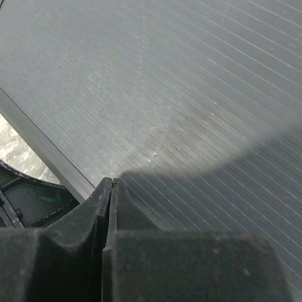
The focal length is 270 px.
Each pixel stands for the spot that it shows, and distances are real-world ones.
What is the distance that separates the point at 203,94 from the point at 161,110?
0.022 meters

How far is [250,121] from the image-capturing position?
0.130 meters

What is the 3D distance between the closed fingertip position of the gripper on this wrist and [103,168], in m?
0.014

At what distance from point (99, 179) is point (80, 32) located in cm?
9.1

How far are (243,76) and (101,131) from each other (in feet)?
0.263

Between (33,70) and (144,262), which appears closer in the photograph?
(144,262)

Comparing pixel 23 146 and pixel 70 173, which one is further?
pixel 23 146

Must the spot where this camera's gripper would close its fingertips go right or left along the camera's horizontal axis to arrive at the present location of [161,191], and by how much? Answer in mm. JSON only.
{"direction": "right", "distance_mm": 26}

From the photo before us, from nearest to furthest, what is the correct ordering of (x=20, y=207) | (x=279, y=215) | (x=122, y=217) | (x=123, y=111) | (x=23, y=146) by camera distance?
(x=122, y=217), (x=279, y=215), (x=123, y=111), (x=20, y=207), (x=23, y=146)

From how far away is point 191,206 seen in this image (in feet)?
0.457

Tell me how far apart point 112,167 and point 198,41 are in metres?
0.081

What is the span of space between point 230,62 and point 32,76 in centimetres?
12.6

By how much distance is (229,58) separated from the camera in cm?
13.3

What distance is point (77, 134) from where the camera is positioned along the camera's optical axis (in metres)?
0.165

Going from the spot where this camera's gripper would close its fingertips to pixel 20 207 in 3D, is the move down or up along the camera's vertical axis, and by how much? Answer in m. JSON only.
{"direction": "down", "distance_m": 0.025}

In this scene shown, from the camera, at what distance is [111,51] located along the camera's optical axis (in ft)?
0.514

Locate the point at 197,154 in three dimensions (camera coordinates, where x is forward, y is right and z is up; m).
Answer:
(0.138, 0.023, -0.002)

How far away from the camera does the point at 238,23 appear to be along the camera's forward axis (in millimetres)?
132

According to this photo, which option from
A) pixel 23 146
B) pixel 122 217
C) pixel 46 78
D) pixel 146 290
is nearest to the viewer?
pixel 146 290

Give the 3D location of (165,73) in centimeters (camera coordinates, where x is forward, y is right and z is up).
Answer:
(14.5, 0.7, 4.1)

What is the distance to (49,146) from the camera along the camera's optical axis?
17.2 cm

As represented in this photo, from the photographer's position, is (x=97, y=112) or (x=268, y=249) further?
(x=97, y=112)

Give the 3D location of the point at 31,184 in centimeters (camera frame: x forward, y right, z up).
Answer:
(20.8, -9.5, -2.7)

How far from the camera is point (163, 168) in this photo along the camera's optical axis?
145mm

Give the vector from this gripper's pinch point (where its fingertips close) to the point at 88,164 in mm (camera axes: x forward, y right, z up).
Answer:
(14, -17, 10)

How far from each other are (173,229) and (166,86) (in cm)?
7.4

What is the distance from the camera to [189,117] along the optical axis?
140mm
